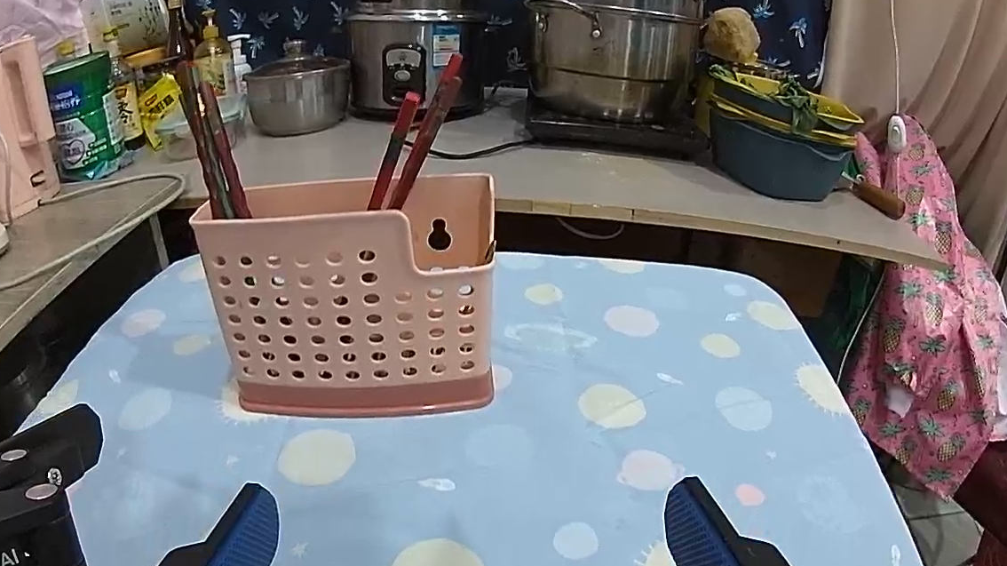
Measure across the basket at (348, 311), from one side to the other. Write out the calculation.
Physical size ≈ 15.9 cm
Edge pixels: (341, 180), (349, 416)
Size in pixels = √((349 - 341)² + (416 - 180)²) = 236 px
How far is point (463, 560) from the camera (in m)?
0.281
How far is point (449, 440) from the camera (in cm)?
35.5
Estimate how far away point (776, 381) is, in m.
0.396
